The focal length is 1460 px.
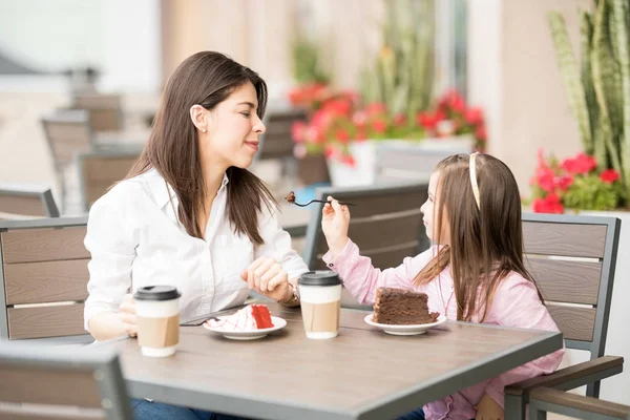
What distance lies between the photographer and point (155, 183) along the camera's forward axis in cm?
336

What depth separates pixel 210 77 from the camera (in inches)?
132

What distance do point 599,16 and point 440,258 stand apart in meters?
2.42

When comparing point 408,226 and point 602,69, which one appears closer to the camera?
point 408,226

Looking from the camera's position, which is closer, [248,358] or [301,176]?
[248,358]

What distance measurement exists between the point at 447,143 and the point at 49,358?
7.24 metres

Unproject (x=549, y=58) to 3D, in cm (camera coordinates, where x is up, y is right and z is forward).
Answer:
(82, 126, 785)

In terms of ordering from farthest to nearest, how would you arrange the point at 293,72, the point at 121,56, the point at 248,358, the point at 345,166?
the point at 121,56, the point at 293,72, the point at 345,166, the point at 248,358

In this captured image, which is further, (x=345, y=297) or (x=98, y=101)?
(x=98, y=101)

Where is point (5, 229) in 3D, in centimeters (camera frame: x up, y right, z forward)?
(-5, -76, 358)

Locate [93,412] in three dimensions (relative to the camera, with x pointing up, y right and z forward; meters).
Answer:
(-0.25, -0.28, 1.82)

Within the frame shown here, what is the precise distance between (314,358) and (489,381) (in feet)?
1.95

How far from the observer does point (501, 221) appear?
124 inches

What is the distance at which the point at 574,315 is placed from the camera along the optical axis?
11.4ft

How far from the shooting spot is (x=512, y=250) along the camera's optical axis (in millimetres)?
3162

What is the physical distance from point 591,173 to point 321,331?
3.08 m

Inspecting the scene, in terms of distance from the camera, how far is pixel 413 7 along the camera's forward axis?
35.2 ft

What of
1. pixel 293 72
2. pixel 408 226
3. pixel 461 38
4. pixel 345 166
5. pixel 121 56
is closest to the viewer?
pixel 408 226

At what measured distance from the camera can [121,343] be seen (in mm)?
2759

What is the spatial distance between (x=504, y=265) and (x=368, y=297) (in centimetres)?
40

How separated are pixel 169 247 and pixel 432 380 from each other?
1.10 metres

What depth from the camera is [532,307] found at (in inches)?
120

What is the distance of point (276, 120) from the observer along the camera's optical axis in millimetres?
10393
